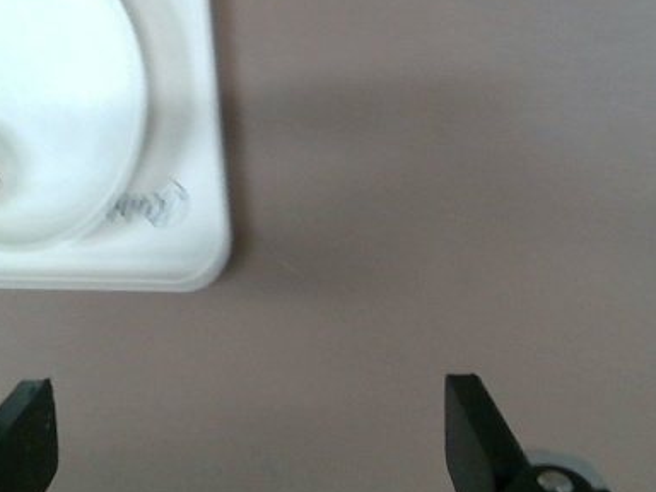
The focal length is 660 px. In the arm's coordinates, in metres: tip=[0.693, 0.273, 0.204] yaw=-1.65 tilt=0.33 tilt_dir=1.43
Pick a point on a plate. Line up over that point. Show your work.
Plate: at (7, 52)
Where the gripper would land: (393, 223)
Error right in the image: about -0.242 m
Error up in the image: about 0.097 m
Image right, in the arm's axes = (cos(yaw), sin(yaw)) = (cos(-1.65), sin(-1.65)) = (-0.079, -0.997)
Image up, in the arm's axes = (-sin(yaw), cos(yaw)) = (0.997, -0.079)
Move = error right * image right + error up * image up = -0.242 * (-0.079, -0.997) + 0.097 * (0.997, -0.079) = (0.116, 0.234) m
New position = tip + move = (0.693, 0.273) + (0.116, 0.234) = (0.809, 0.507) m
Distance to move = sqrt(0.116^2 + 0.234^2) = 0.261 m
Lined up to begin with (within 0.02 m)? 0.261 >= 0.02, so no
